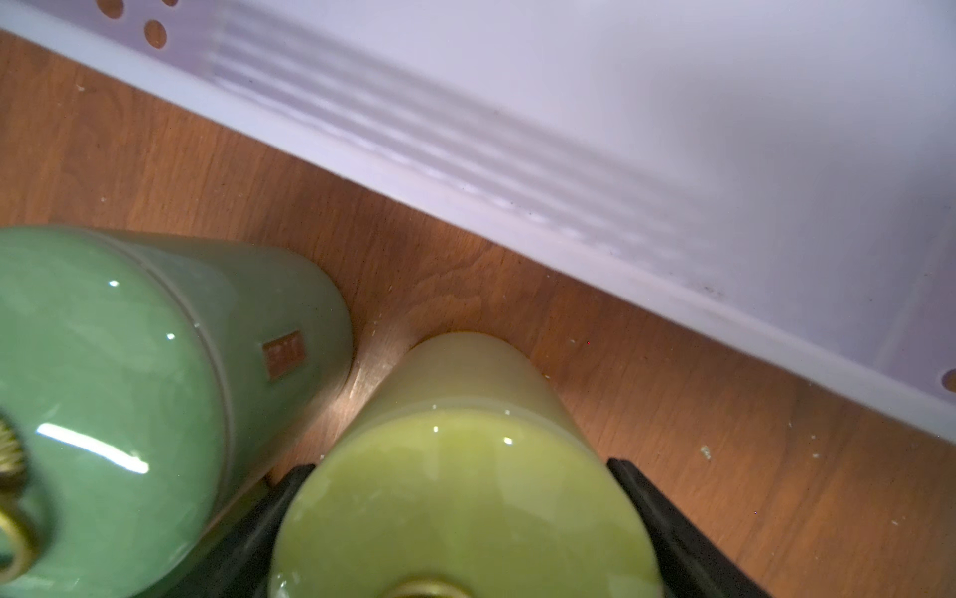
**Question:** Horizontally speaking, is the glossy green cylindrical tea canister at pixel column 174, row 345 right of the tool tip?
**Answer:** no

